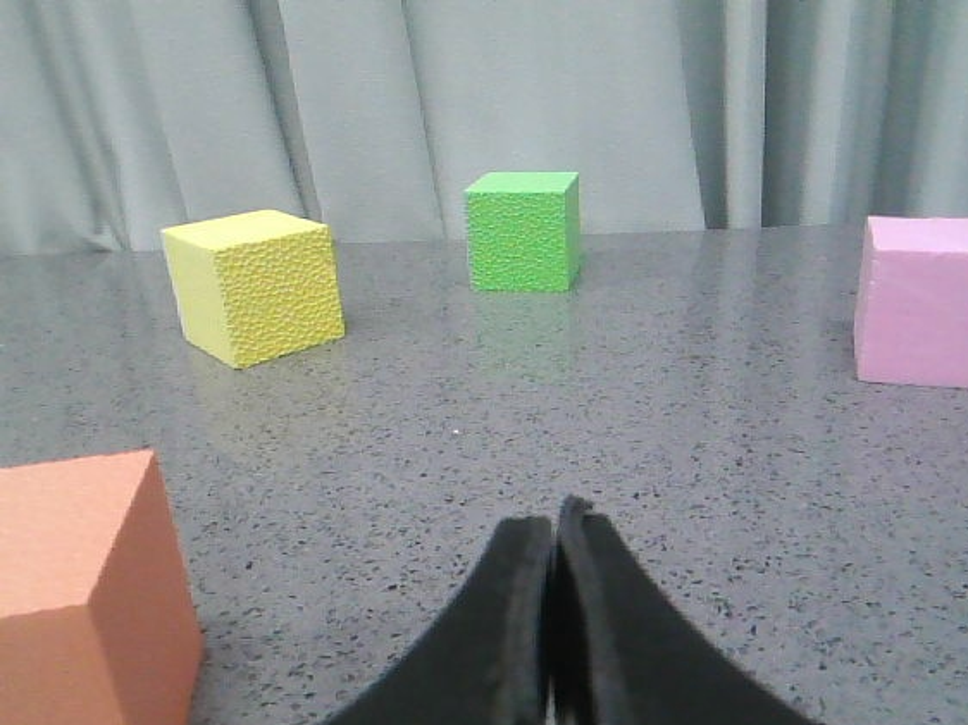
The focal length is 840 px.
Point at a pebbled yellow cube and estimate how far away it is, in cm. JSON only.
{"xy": [257, 285], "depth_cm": 40.5}
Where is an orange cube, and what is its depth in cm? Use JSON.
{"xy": [78, 639], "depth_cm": 15.4}
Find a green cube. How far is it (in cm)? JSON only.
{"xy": [522, 229], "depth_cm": 49.2}
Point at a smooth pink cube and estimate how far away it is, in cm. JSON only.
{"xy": [946, 302], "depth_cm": 34.7}
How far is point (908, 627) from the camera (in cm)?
22.6
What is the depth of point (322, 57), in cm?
57.3
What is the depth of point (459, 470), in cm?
31.1
